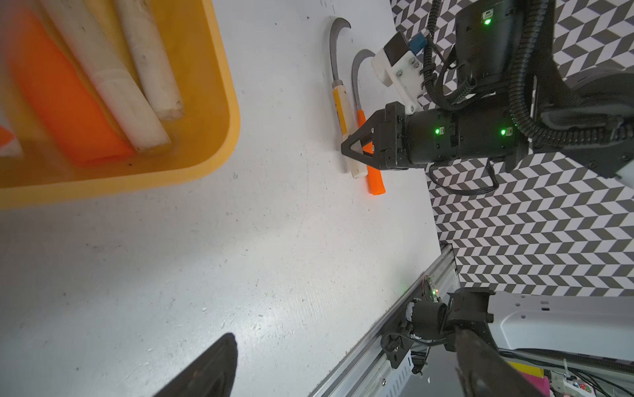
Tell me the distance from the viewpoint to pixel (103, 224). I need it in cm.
16
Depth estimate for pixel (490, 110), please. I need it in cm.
20
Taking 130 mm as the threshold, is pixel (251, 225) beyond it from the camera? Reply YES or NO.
YES
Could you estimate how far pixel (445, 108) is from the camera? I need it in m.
0.22
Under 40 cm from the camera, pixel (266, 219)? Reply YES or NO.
YES
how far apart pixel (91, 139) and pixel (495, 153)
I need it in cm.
32
